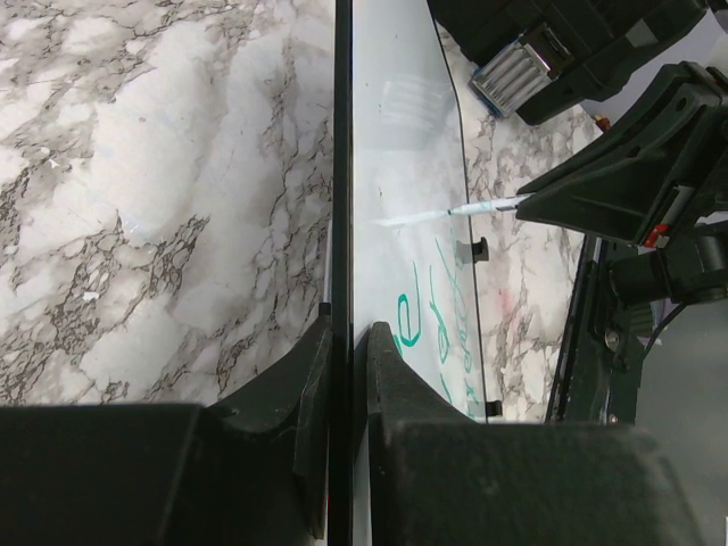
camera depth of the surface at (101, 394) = 10 inches
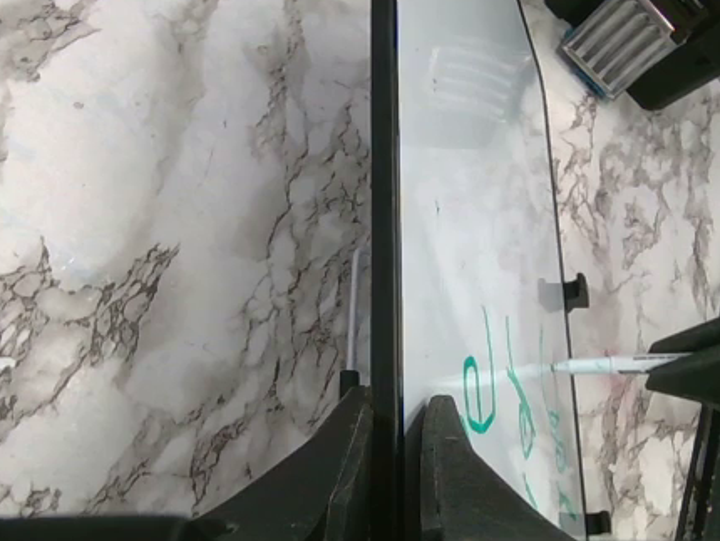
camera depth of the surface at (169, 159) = 14 inches
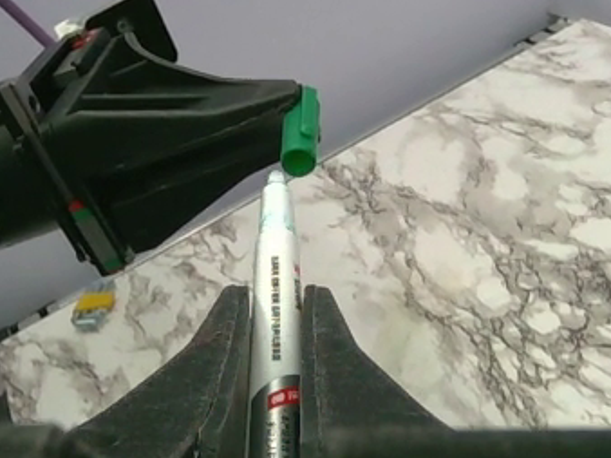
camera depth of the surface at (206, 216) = 27 inches
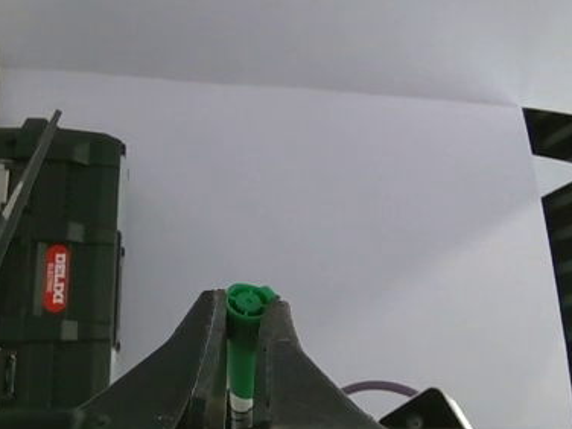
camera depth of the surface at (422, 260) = 40 inches
